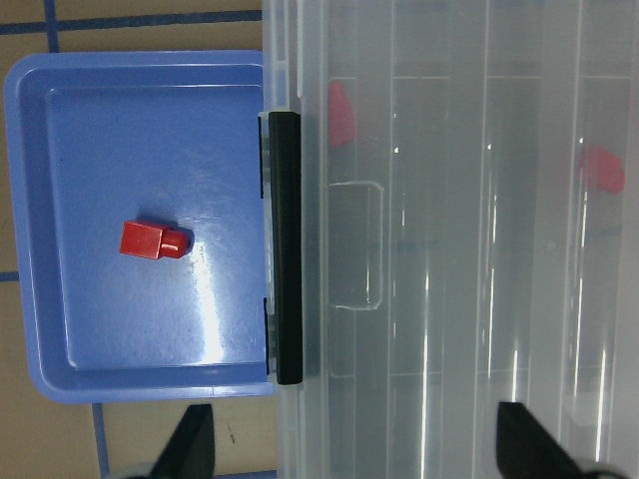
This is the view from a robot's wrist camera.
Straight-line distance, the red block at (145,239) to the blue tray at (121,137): 11 cm.
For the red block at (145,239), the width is 3 cm.
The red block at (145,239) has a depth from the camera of 44 cm.
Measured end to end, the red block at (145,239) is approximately 6 cm.
